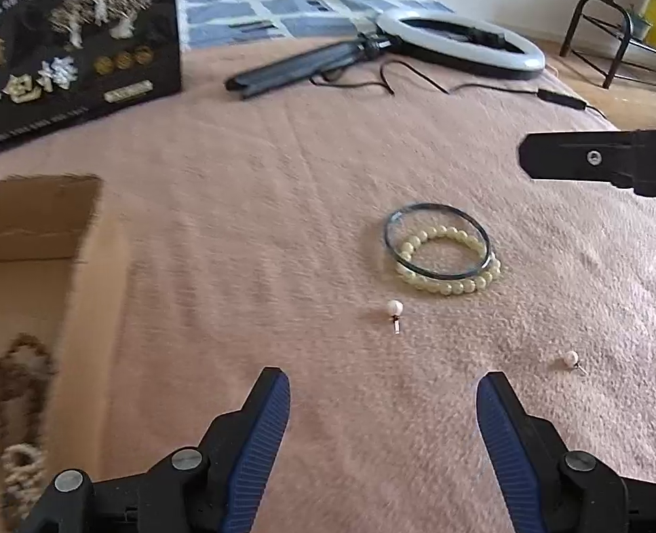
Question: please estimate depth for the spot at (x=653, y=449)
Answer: Approximately 16.6 cm

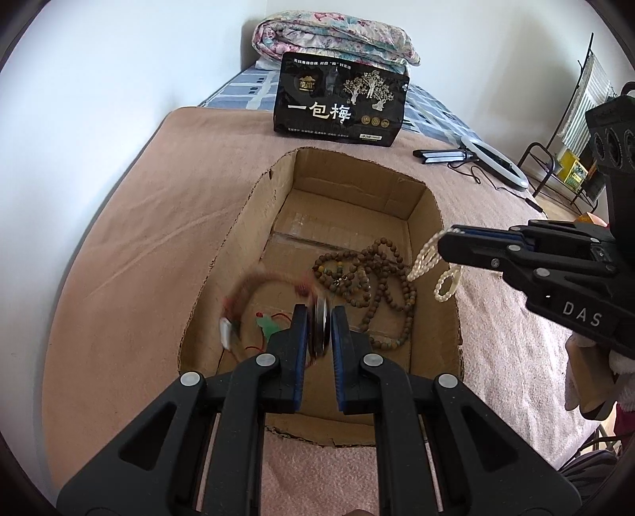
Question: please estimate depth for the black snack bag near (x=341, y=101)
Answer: Approximately 36.0 cm

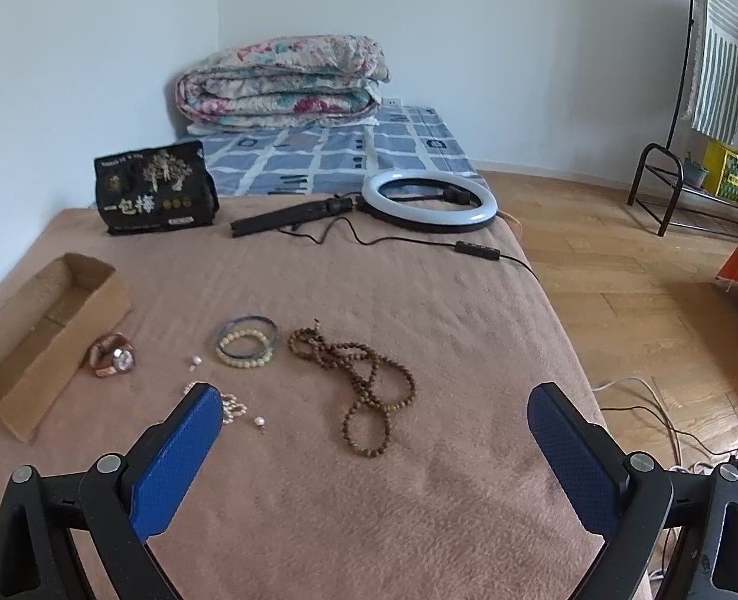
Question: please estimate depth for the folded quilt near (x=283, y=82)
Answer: Approximately 102.0 cm

